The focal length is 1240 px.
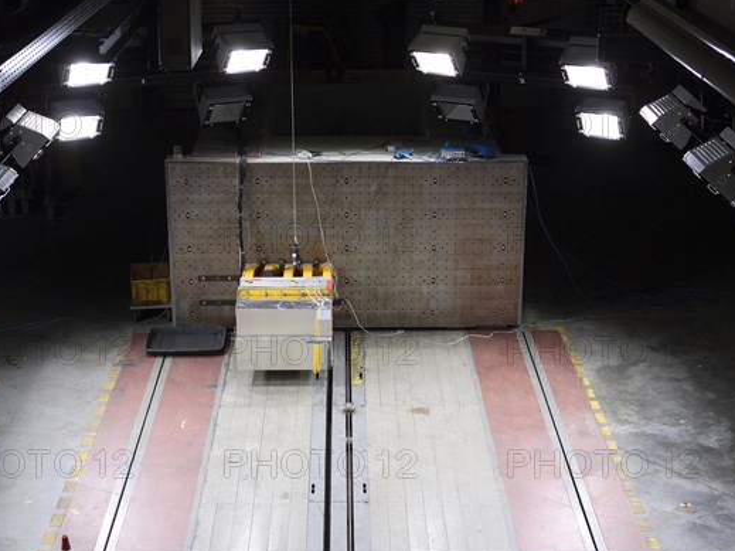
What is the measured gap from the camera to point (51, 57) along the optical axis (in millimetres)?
11591

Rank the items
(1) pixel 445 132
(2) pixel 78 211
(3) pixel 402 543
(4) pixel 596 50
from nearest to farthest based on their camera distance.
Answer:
(3) pixel 402 543
(4) pixel 596 50
(1) pixel 445 132
(2) pixel 78 211

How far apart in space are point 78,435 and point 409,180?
165 inches

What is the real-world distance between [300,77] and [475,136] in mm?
3404

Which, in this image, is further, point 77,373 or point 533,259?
point 533,259

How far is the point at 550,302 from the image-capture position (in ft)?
45.9

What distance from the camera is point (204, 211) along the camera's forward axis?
1277 centimetres

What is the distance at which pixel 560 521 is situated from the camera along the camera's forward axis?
973 centimetres

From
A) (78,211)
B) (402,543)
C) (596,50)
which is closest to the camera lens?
(402,543)

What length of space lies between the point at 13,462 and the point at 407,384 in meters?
3.73

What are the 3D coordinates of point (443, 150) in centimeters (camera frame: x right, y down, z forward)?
(79, -129, 1278)

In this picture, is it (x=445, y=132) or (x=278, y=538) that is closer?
(x=278, y=538)

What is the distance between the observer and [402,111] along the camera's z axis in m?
15.6

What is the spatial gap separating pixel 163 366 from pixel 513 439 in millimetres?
3679

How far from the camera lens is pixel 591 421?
1132 cm

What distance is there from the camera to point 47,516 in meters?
9.81

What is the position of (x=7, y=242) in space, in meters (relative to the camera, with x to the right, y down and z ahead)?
(-4.58, -0.41, 15.74)

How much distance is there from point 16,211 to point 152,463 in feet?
23.9

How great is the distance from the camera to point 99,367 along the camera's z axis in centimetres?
1240

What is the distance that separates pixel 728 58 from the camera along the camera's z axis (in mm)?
8120

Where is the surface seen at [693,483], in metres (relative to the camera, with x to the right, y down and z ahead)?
(2.69, 1.72, 10.24)

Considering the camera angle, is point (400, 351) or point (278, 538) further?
point (400, 351)

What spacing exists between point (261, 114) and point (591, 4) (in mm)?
6687
